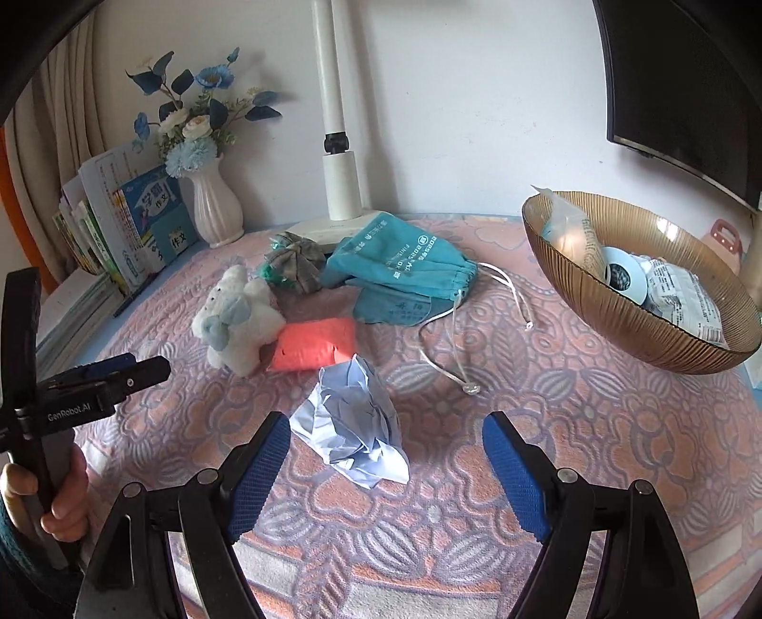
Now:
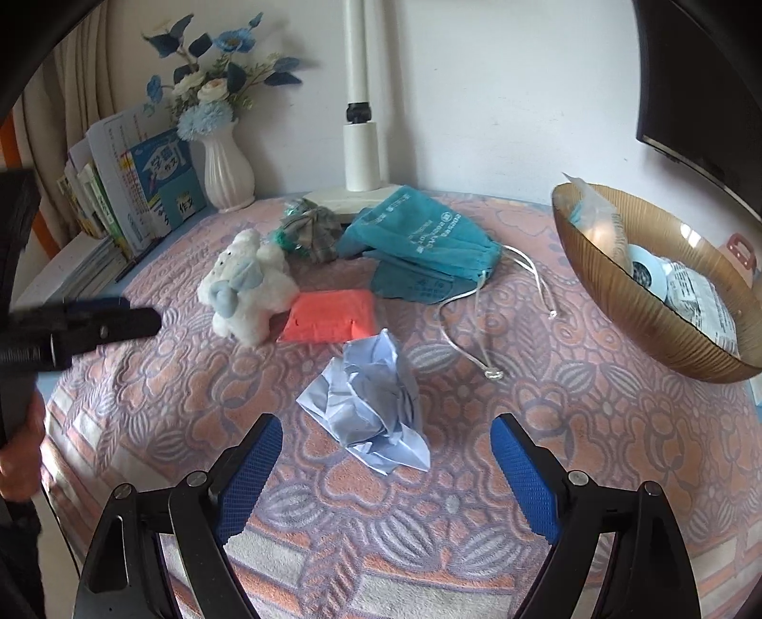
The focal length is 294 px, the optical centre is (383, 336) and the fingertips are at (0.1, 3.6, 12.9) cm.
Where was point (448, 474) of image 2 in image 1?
[430, 486]
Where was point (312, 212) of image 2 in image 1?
[295, 244]
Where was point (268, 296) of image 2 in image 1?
[256, 328]
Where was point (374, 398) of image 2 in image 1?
[351, 418]
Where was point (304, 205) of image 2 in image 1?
[288, 239]
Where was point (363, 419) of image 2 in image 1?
[342, 438]
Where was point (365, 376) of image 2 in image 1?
[341, 398]
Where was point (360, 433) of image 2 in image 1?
[341, 451]
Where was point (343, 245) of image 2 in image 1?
[326, 275]
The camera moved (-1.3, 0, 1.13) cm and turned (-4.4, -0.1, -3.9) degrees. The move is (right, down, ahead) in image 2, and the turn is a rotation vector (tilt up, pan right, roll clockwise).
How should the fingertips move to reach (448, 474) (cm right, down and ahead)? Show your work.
In image 1: (430, 486)
Lens distortion: too large to triangulate
Estimated depth ≈ 13.2 cm
Right of the camera ≈ 3.2 cm
Down from the camera ≈ 6.8 cm
Offset = (right, down, depth) - fingertips = (3.2, 6.8, 13.2) - (0.1, 3.6, 12.9) = (3.1, 3.2, 0.3) cm
Between the fingers? no
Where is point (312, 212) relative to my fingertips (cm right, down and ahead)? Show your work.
In image 1: (295, 244)
Lens distortion: too large to triangulate
Estimated depth ≈ 26.1 cm
Right of the camera ≈ -7.0 cm
Down from the camera ≈ -12.1 cm
Offset = (right, down, depth) - fingertips = (-7.0, -12.1, 26.1) - (0.1, 3.6, 12.9) = (-7.1, -15.7, 13.2) cm
Between the fingers? no
